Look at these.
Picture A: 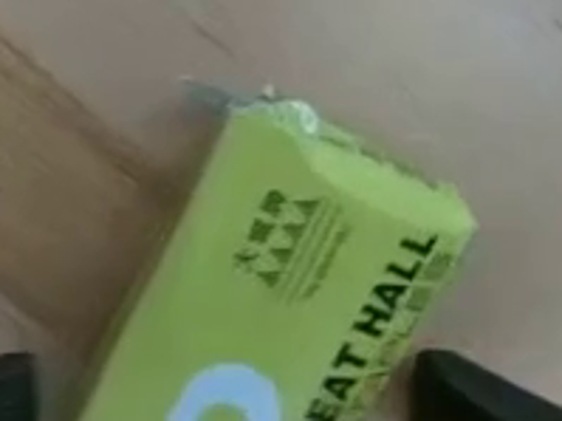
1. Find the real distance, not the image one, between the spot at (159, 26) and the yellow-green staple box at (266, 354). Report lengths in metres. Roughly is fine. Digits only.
0.04
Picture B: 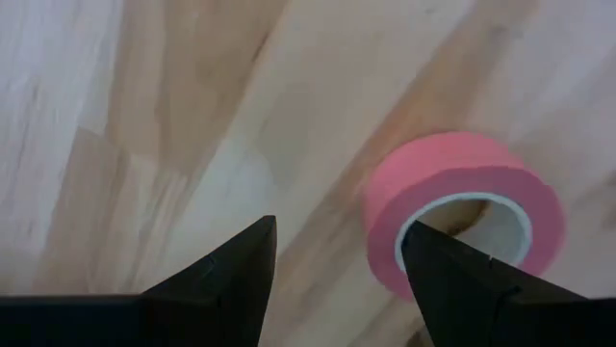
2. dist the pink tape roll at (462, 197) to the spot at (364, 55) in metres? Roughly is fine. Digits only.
0.05
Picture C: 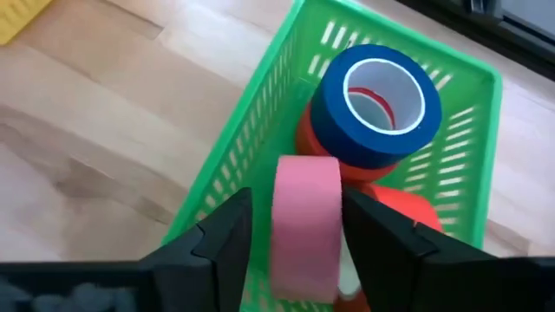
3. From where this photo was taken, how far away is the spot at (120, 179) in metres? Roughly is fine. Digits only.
0.16
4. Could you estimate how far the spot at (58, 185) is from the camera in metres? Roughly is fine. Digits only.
0.15
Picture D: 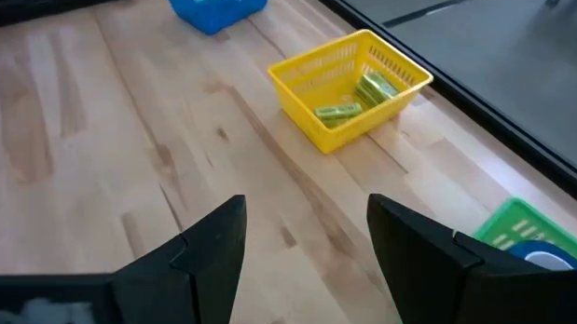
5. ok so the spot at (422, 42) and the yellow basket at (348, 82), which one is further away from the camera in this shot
spot at (422, 42)
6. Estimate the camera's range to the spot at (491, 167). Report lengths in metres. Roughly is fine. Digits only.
0.34
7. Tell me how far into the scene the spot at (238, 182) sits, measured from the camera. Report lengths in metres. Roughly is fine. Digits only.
0.31
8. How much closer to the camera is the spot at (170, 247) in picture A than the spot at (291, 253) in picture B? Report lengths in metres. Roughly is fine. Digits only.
0.04
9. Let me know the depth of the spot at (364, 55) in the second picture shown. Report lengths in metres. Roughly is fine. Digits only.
0.09
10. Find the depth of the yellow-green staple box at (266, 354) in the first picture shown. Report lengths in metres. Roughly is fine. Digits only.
0.09
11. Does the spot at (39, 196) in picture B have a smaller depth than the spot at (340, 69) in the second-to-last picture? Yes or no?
yes
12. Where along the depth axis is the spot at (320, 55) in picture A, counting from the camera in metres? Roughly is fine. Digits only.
0.10
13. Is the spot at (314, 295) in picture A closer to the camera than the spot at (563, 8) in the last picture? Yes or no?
yes
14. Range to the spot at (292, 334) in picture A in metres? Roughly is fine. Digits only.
0.09
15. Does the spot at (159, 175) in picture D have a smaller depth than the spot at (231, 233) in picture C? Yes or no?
no
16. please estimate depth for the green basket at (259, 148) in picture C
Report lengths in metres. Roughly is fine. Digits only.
0.17
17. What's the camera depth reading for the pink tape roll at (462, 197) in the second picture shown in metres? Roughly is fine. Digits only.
0.09
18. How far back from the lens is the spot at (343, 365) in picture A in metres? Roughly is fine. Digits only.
0.09
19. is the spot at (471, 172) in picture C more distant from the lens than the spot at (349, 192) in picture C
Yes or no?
yes
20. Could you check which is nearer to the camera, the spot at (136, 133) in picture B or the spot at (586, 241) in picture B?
spot at (136, 133) in picture B
